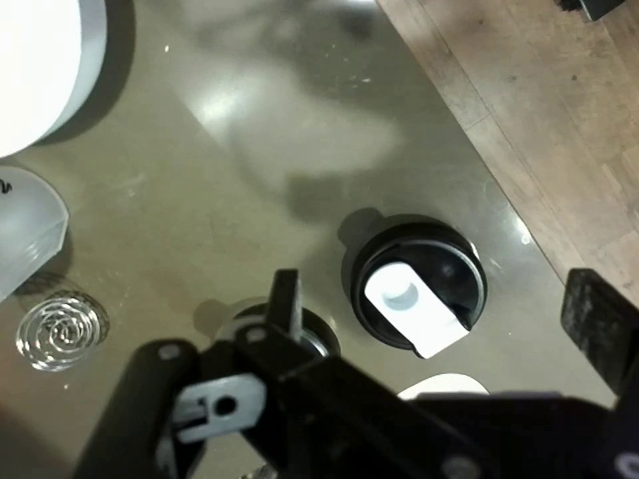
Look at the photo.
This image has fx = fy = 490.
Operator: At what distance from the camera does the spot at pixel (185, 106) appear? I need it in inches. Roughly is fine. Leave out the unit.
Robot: 13
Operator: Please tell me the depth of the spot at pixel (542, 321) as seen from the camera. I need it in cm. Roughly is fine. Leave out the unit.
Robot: 36
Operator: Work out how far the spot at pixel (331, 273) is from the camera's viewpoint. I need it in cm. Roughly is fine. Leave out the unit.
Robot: 36
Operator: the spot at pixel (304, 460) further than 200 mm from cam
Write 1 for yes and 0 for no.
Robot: 0
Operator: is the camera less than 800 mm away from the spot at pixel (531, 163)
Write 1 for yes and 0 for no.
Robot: 0
